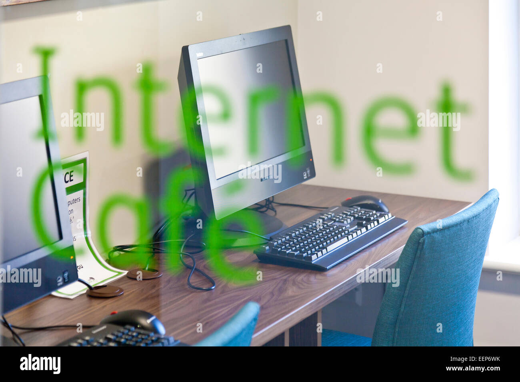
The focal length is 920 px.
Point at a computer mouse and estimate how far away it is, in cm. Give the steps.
Pixel: (135, 321)
Edge pixels: (101, 319), (164, 326)
Span in pixels = sqrt((164 - 101)^2 + (326 - 319)^2) = 63 px
Real span ≈ 10.8 cm
Distance = focal length * real span / span in pixels = 920 * 10.8 / 63 = 157.7 cm
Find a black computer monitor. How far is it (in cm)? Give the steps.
Pixel: (243, 122)
Edge pixels: (243, 34), (265, 233)
Span in pixels = sqrt((265 - 243)^2 + (233 - 34)^2) = 200 px
Real span ≈ 46.2 cm
Distance = focal length * real span / span in pixels = 920 * 46.2 / 200 = 212.5 cm
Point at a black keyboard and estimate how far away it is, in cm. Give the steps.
Pixel: (329, 237)
Edge pixels: (258, 257), (405, 220)
Span in pixels = sqrt((405 - 258)^2 + (257 - 220)^2) = 152 px
Real span ≈ 33.4 cm
Distance = focal length * real span / span in pixels = 920 * 33.4 / 152 = 202.2 cm
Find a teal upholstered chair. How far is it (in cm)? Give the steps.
Pixel: (433, 283)
Edge pixels: (386, 345), (498, 198)
Span in pixels = sqrt((498 - 386)^2 + (345 - 198)^2) = 185 px
Real span ≈ 36.1 cm
Distance = focal length * real span / span in pixels = 920 * 36.1 / 185 = 179.5 cm
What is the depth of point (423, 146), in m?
2.529
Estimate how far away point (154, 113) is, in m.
2.172
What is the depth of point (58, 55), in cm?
191.2
